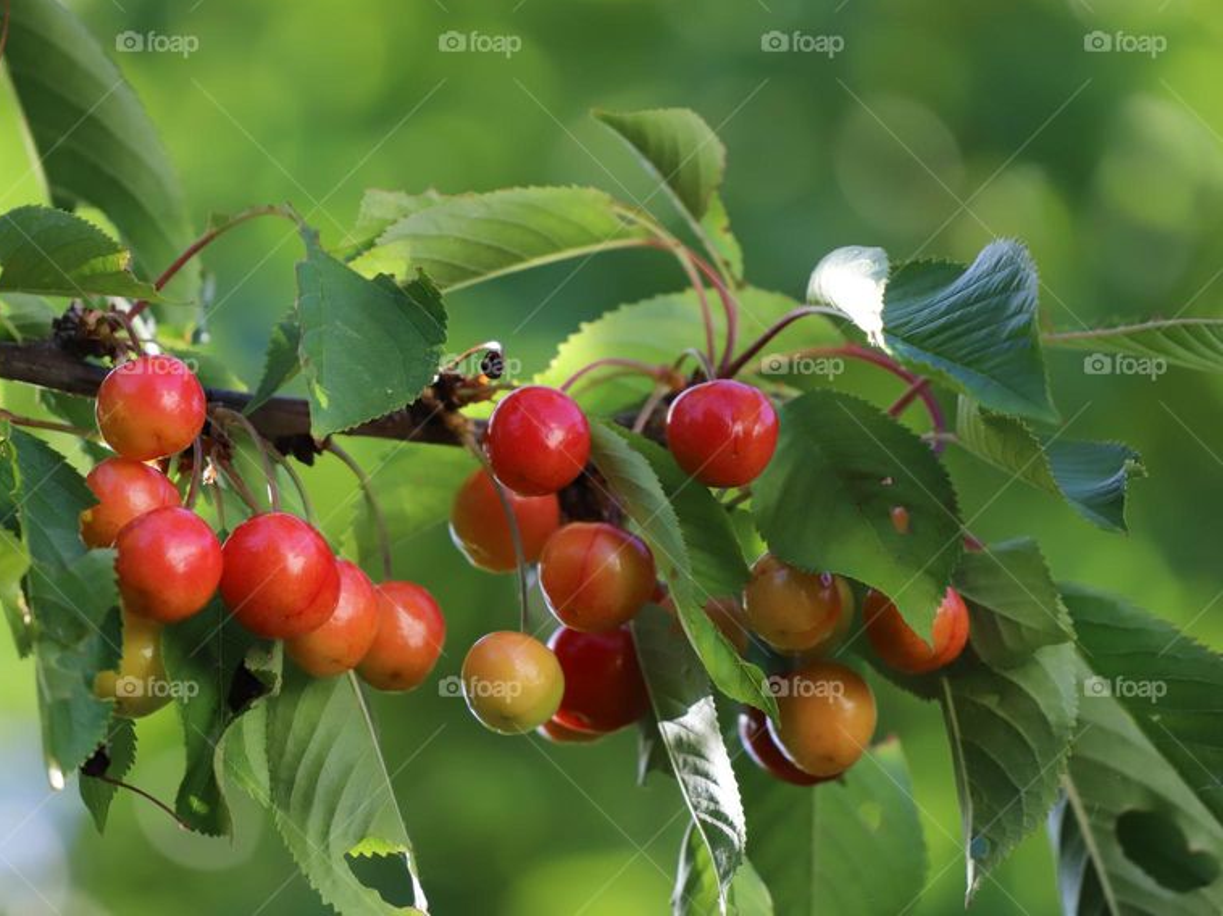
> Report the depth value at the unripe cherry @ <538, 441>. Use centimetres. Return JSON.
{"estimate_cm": 37.5}
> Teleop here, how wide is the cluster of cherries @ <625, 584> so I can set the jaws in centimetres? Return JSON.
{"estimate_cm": 8.4}
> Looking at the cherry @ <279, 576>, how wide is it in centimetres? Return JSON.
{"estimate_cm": 1.8}
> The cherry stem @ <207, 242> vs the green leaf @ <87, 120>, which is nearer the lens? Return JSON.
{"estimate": "cherry stem"}
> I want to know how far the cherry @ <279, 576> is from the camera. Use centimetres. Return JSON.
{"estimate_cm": 34.8}
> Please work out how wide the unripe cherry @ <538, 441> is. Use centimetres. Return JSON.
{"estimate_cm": 1.8}
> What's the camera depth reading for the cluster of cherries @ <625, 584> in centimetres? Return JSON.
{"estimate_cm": 38.5}
